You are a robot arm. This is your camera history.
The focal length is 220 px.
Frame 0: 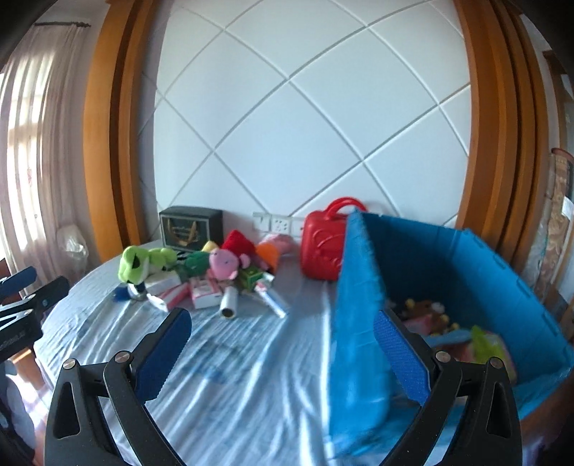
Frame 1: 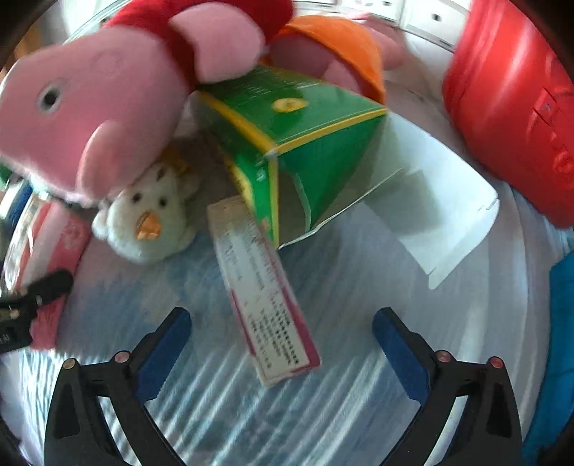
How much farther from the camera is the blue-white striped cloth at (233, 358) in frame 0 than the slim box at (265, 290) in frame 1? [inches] 13.8
